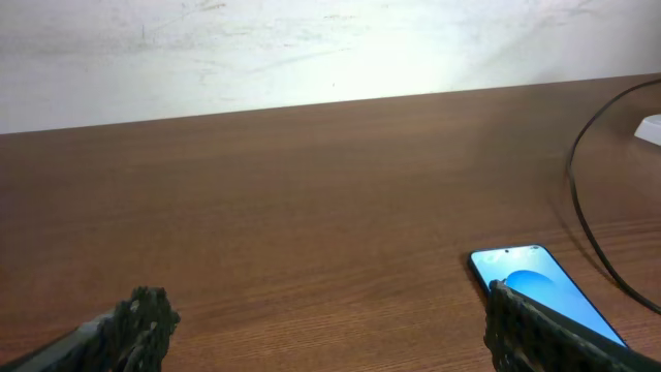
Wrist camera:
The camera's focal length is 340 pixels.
Tell me which of the surface at (225, 333) and the surface at (504, 73) is more distant from the lens. The surface at (504, 73)
For the surface at (629, 85) and the surface at (185, 245), whose distance to the camera is larger? The surface at (629, 85)
Taking depth into account, what's the distance between the surface at (463, 130) and the surface at (185, 245)? No need to be exact. 0.42 m
Would the surface at (463, 130) be more than 1.1 m from the camera in this shot? (yes/no) No
What distance is the surface at (462, 309) from the camera at? No need to be exact. 0.27 m
